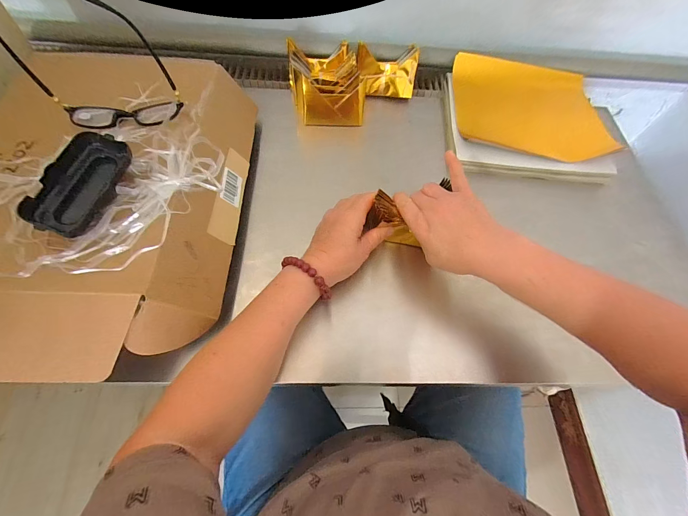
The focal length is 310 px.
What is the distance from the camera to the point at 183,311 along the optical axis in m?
0.310

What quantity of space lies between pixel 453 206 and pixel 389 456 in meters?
0.268

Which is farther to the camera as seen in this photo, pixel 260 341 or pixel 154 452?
pixel 260 341

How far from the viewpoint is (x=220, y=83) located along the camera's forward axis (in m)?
0.419

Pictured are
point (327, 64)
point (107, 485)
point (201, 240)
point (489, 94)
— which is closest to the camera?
point (107, 485)

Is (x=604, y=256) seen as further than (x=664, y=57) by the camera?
No

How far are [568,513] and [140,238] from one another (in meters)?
1.330

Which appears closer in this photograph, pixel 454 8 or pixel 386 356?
pixel 386 356

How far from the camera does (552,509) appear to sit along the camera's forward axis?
3.104 ft

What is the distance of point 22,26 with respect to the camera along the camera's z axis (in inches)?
19.31

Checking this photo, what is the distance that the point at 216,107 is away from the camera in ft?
1.338

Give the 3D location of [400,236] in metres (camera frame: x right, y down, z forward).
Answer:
(0.085, -0.032, 0.459)

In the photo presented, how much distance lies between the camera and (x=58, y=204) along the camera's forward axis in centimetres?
30.2

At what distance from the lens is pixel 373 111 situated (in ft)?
1.802

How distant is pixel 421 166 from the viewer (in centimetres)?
48.2

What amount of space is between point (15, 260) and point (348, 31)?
597 millimetres

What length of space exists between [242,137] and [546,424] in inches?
47.92

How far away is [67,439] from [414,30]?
1.052 meters

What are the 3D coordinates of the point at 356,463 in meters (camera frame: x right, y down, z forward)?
(0.012, 0.193, 0.288)

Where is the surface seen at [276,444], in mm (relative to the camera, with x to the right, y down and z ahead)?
(-96, 267, 440)

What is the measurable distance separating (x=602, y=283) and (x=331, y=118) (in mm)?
426

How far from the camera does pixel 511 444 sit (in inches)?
17.86

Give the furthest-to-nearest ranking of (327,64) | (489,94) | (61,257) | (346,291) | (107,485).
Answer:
1. (489,94)
2. (327,64)
3. (346,291)
4. (61,257)
5. (107,485)
